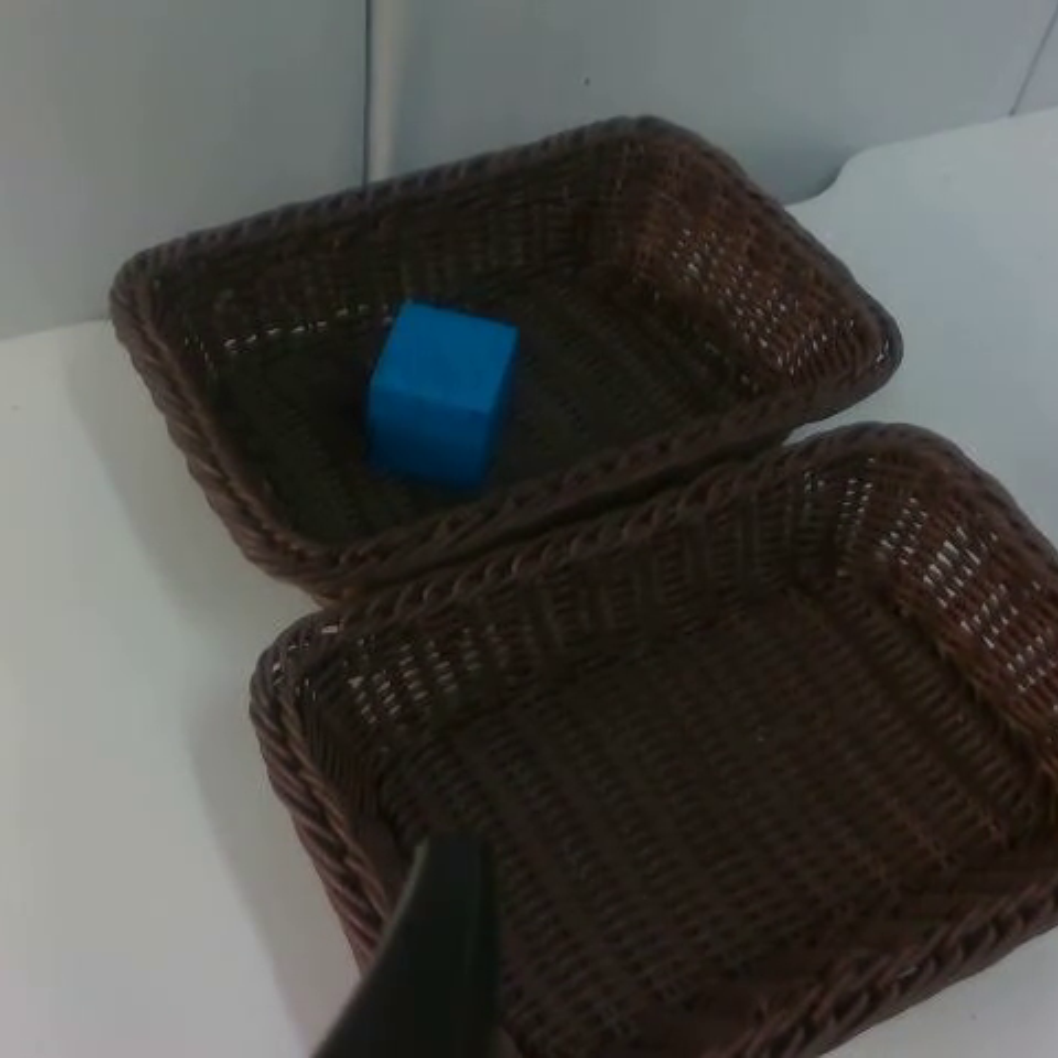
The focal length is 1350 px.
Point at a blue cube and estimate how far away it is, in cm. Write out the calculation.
Location: (437, 406)
Edge pixels: (418, 476), (458, 314)
Span in the image = sqrt((458 - 418)^2 + (476 - 314)^2) = 167 px
Actual span ≈ 6.8 cm
Distance from the camera = focal length * actual span / span in the image = 1350 * 6.8 / 167 = 55.0 cm
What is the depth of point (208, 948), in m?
0.45
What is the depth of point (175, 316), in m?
0.56
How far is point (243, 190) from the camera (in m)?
0.62
